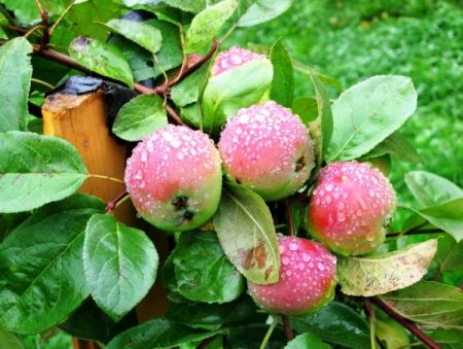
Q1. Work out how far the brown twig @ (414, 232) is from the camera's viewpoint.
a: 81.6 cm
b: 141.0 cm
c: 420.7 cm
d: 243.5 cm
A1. a

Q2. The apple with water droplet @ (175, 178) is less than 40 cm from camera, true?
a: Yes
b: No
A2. b

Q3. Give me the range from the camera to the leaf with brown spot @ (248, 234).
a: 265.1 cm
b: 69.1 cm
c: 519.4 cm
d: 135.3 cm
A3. b

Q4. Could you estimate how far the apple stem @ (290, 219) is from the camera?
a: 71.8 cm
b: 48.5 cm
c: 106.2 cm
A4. a

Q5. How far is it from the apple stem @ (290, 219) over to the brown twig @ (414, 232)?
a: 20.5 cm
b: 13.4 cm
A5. b

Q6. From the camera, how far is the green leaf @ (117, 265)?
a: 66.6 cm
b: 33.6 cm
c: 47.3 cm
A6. a

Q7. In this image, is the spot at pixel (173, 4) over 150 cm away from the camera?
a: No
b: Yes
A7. a

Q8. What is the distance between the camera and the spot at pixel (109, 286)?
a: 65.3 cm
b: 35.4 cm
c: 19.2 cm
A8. a

